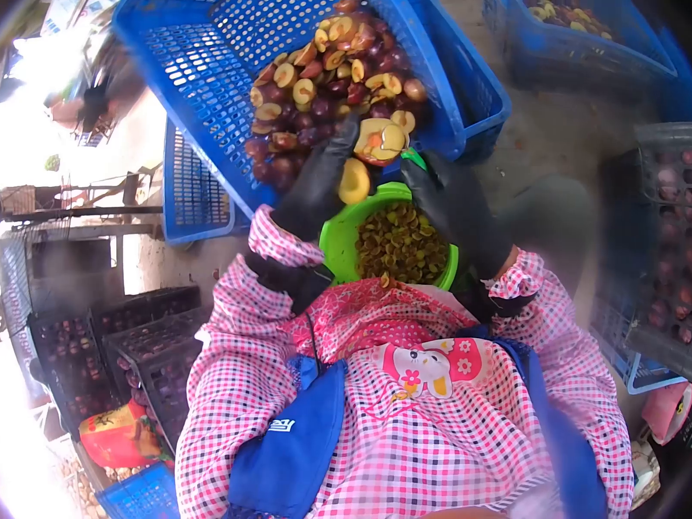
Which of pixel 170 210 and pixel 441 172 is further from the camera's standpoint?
pixel 170 210

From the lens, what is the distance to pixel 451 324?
341 millimetres

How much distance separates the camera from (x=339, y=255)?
1.973 feet

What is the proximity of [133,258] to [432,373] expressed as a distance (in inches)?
76.28

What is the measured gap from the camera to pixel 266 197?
47.6 cm

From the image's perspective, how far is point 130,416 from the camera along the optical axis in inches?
19.82

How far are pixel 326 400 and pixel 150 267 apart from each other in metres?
1.533

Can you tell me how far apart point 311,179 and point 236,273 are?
0.145 m

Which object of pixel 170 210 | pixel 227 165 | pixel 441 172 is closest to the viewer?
pixel 441 172

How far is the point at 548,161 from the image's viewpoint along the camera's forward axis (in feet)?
1.657

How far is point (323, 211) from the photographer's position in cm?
30.5

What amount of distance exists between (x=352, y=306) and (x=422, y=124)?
0.355 meters

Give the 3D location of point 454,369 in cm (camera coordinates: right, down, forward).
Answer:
(12.6, 12.6, 27.0)

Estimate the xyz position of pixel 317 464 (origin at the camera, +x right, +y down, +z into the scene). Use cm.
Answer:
(-2.0, 15.3, 15.4)

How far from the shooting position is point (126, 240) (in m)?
1.425

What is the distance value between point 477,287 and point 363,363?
6.27 inches

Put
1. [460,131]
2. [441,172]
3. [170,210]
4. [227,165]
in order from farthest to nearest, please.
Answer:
[170,210] > [227,165] > [460,131] > [441,172]

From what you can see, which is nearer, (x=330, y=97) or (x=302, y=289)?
(x=302, y=289)

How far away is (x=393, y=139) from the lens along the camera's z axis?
261 millimetres

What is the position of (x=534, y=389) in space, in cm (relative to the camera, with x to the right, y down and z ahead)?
(16.5, 11.0, 16.6)

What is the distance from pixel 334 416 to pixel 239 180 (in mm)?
424

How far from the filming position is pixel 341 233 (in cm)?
59.0
